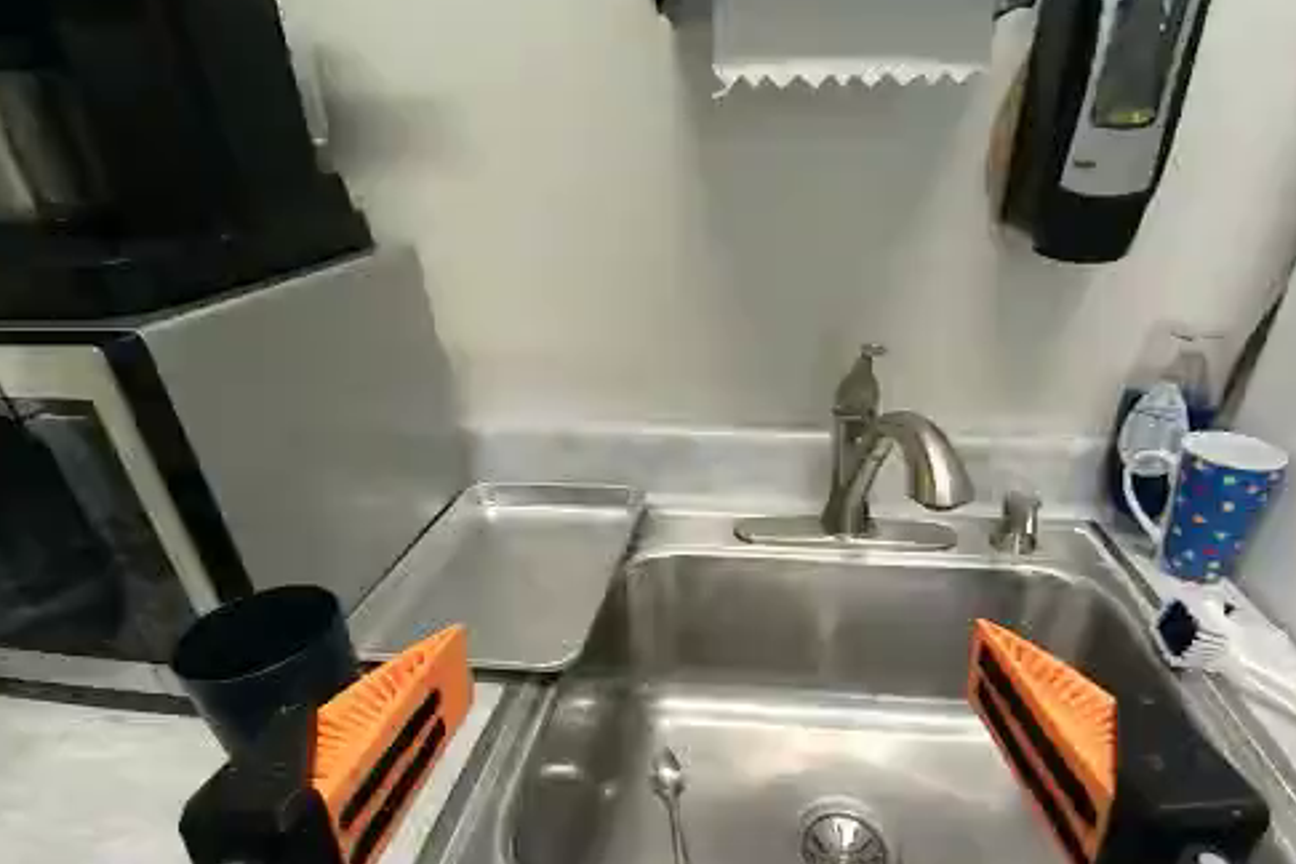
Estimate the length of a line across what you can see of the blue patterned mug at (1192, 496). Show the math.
Actual span ≈ 13.0 cm
Endpoints: (1161, 560), (1223, 436)
Span in pixels = √((1223 - 1161)² + (560 - 436)²) = 139 px
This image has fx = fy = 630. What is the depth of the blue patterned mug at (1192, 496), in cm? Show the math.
Depth = focal length × actual span / span in pixels = 630 × 13.0 / 139 = 58.9 cm
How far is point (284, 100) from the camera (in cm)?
48.1
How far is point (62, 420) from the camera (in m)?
0.366
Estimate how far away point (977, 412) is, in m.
0.724
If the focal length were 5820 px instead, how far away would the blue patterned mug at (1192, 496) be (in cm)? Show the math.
Depth = focal length × actual span / span in pixels = 5820 × 13.0 / 139 = 544.3 cm
